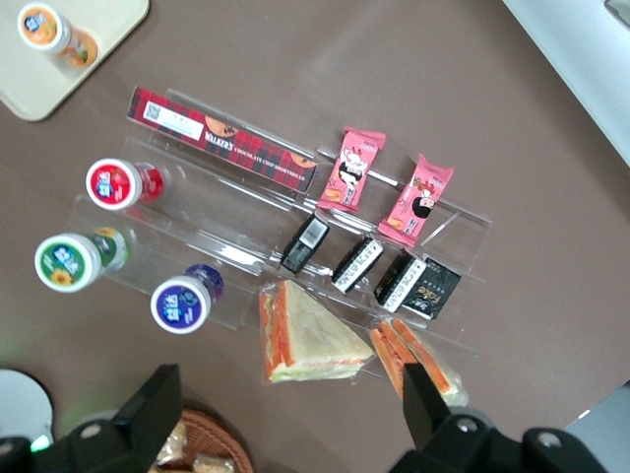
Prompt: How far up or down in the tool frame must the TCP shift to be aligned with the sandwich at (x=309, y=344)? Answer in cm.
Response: 8.0 cm down

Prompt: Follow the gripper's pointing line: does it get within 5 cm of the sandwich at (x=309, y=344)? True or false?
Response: false

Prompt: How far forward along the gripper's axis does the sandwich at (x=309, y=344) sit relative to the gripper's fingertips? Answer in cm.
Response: ~21.0 cm

